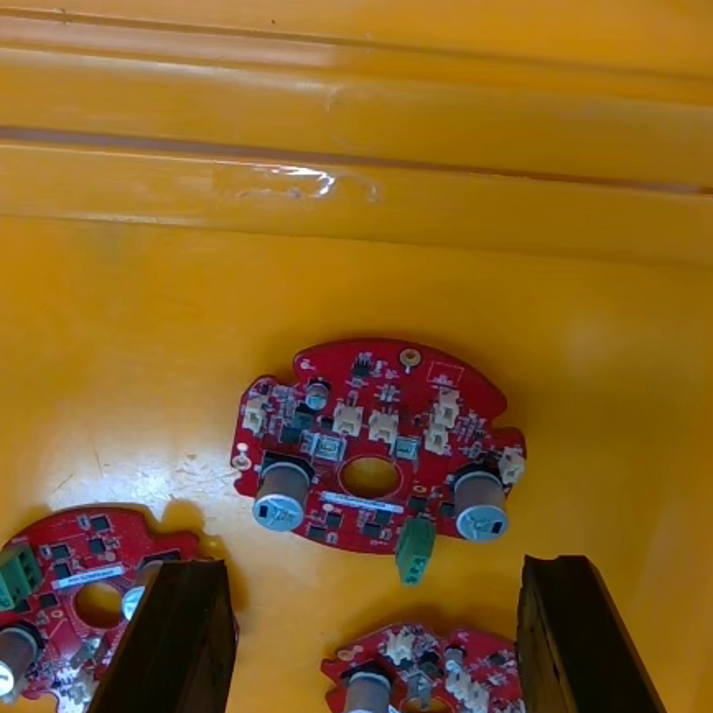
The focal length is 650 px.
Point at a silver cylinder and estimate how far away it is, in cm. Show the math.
Pixel: (478, 504)
Opposite edges: (480, 471), (480, 540)
Size in pixels = 540 − 471 = 69 px
True size ≈ 2.1 cm
Distance from the camera = focal length × true size / size in pixels = 650 × 2.1 / 69 = 19.8 cm
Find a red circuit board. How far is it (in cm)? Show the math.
Pixel: (267, 415)
Opposite edges: (234, 446), (524, 446)
Size in pixels = 524 − 234 = 290 px
True size ≈ 9.2 cm
Distance from the camera = focal length × true size / size in pixels = 650 × 9.2 / 290 = 20.6 cm
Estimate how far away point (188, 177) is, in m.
0.123
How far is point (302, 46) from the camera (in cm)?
17.2
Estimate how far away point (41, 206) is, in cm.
12.5
